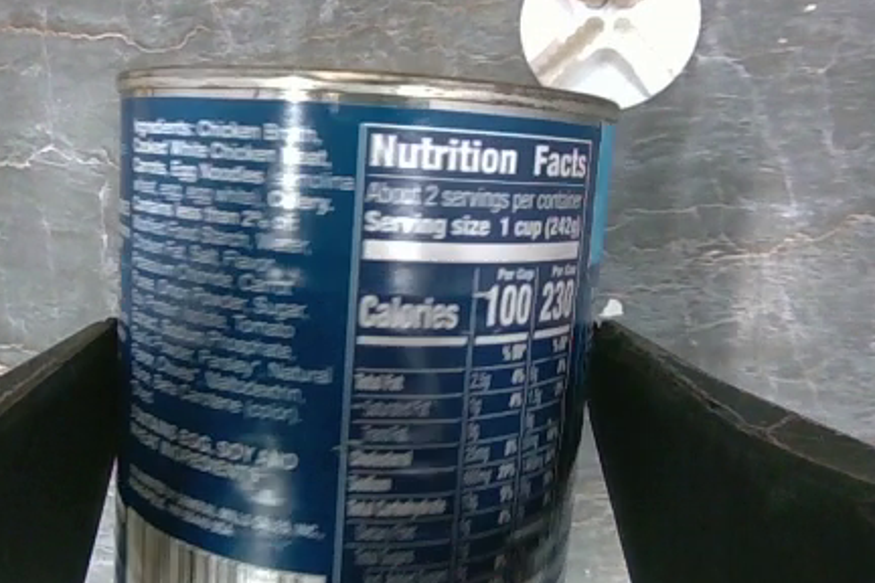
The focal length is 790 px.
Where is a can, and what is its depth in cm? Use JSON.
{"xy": [361, 250], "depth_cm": 10.1}
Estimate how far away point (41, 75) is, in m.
0.206
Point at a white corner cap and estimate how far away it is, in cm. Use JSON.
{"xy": [614, 53], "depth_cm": 15.2}
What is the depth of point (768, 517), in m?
0.083
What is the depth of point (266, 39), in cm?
18.7
